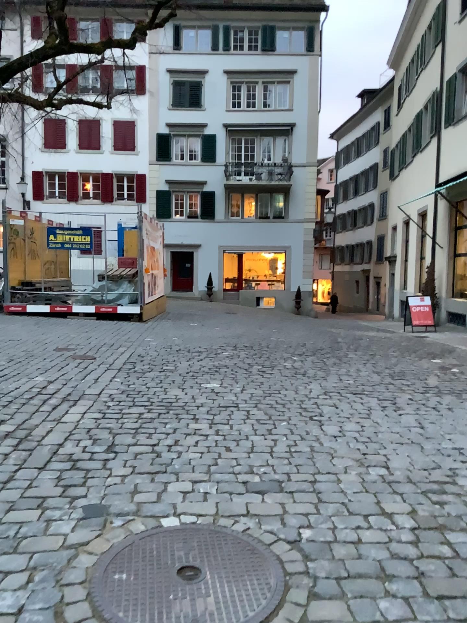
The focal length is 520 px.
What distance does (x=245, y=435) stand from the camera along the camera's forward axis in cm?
381

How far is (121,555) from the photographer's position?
2.17m

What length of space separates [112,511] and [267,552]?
825 millimetres

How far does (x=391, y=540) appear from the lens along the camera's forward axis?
2348 millimetres

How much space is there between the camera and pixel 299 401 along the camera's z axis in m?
4.82

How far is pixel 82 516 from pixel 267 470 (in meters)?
1.14

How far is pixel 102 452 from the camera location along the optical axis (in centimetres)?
336

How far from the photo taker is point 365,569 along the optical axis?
2.11m

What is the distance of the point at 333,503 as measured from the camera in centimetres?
270

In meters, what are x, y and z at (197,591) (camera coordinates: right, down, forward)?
(-0.13, 1.08, 1.94)

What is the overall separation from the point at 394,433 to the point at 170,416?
177 cm

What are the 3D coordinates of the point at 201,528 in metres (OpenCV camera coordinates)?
(-0.14, 1.04, 2.40)

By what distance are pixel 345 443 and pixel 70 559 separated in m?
2.15

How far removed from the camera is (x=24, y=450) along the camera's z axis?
11.1ft

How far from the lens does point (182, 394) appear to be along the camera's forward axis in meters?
4.95

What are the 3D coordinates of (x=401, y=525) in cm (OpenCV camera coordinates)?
(81, 107, 249)
